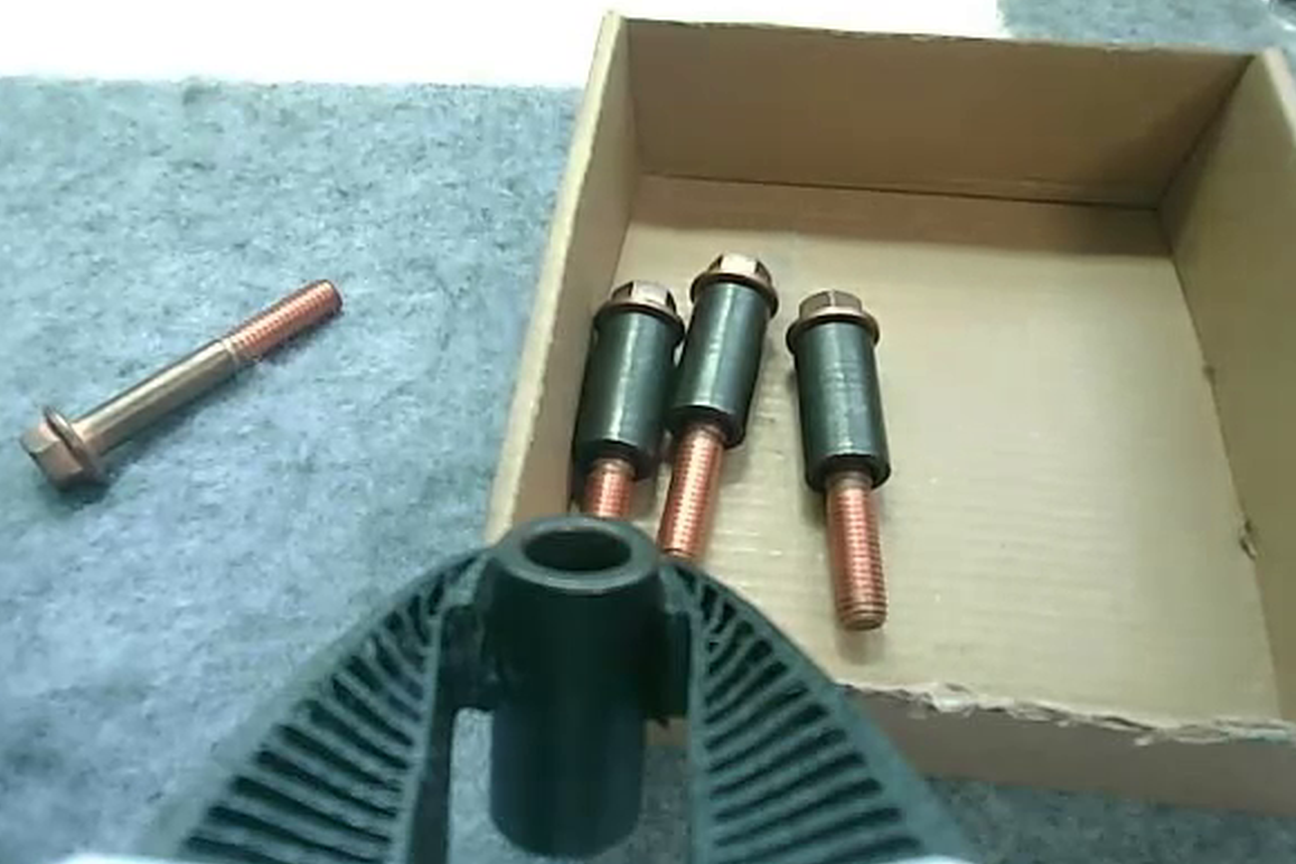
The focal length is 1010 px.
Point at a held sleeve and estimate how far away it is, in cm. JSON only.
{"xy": [567, 712], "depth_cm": 11.4}
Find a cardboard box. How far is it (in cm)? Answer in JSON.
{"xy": [916, 119], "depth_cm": 24.9}
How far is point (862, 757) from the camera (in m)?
0.089
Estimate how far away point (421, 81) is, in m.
0.302
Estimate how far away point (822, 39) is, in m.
0.234
